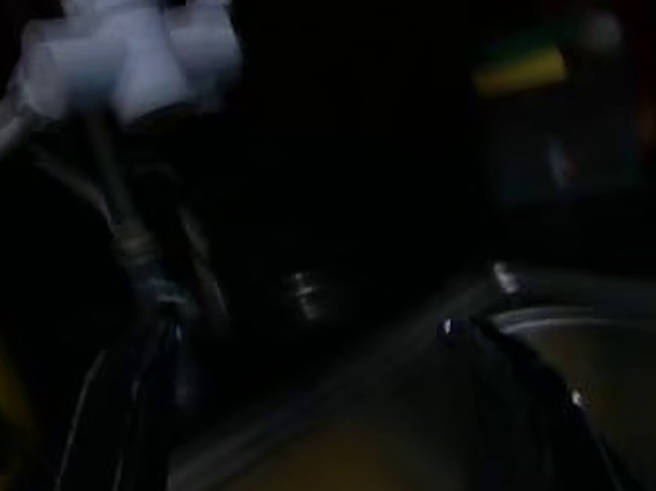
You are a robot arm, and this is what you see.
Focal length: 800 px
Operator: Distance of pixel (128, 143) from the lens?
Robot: 44.8 centimetres
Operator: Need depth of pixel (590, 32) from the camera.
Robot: 66.9 centimetres
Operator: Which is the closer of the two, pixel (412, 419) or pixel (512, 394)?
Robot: Pixel (512, 394)
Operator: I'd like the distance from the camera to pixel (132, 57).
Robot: 28.3 centimetres
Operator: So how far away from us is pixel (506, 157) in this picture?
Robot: 65.7 centimetres
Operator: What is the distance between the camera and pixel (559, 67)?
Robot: 64.3 centimetres
